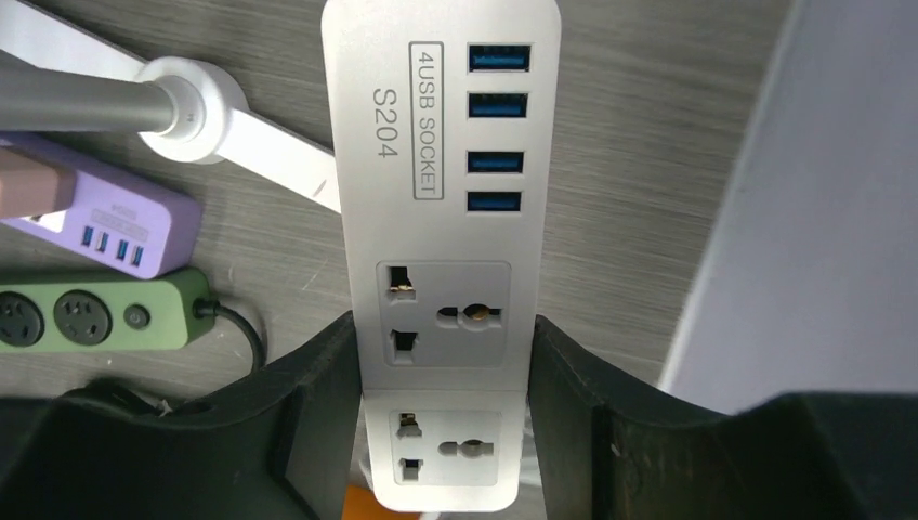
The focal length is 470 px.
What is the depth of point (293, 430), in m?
0.081
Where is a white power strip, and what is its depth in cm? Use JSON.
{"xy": [441, 65], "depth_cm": 9.7}
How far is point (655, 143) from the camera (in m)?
0.274
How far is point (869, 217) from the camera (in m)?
0.217
